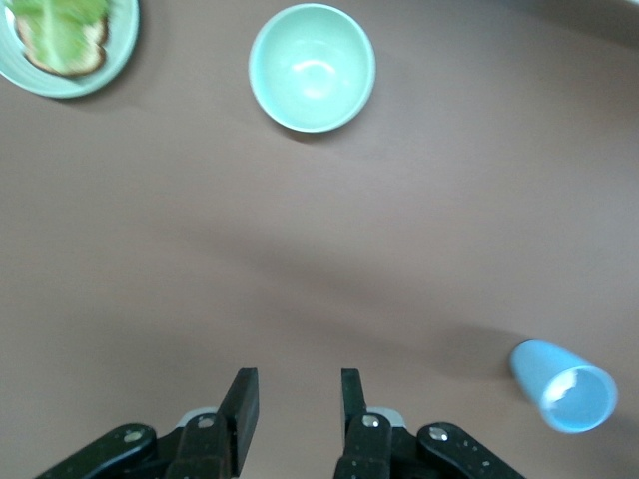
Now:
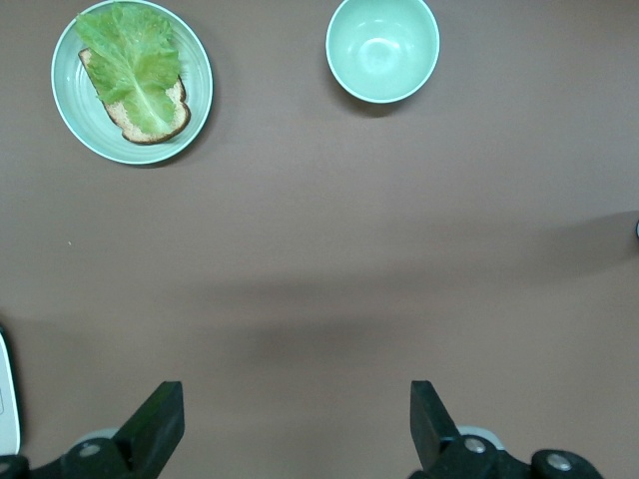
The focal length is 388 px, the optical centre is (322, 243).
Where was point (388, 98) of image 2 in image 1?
[306, 125]
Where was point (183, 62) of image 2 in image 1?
[115, 4]
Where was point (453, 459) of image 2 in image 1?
on the gripper
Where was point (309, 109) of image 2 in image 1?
[229, 104]
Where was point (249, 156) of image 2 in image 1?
[152, 127]
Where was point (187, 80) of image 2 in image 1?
[114, 24]
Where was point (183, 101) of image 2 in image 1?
[100, 44]
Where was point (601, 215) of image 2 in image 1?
[482, 324]
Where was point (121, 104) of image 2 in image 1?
[27, 20]
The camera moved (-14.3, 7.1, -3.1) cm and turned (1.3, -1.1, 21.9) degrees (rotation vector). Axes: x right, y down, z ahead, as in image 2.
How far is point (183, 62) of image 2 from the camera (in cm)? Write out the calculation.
Same point in image 1: (115, 4)
Lens distortion: small
Corrected for the turn = (115, 4) rotated by (-1.3, 1.1, -21.9) degrees = (56, 109)
Disparity in x = 56 - 183 = -127 px
Pixels from centre = 56 - 322 = -266 px
Depth = (focal length * move right - pixels from centre * move ahead) / disparity = (388 * (-14.3) - (-266) * (-3.1)) / (-127) = (-5548.4 - 824.6) / (-127) = -6373 / (-127) = 50.2 cm
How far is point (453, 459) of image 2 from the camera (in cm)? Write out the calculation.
Same point in image 1: it moves with the camera, so can't triangulate
Depth by eye ≈ 9.9 cm
